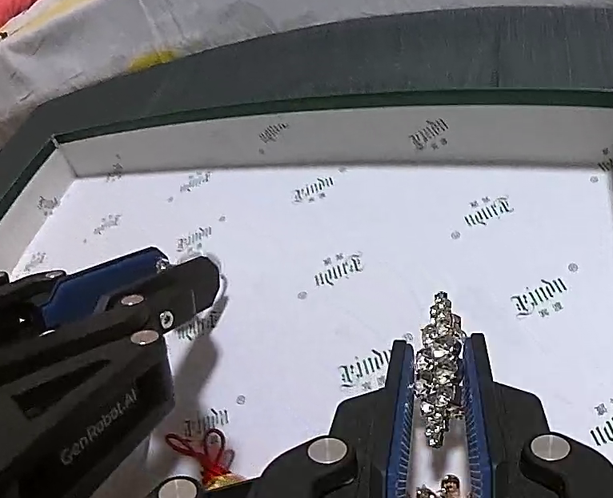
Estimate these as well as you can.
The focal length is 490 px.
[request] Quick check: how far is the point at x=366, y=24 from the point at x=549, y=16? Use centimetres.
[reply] 14.1 cm.
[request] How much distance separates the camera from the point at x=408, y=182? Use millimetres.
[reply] 195 mm.
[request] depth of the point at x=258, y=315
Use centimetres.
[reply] 17.9 cm.
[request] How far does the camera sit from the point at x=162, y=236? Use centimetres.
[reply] 23.1 cm.
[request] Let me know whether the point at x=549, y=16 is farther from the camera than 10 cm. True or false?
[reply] True.
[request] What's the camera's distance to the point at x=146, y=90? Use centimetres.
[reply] 42.9 cm.
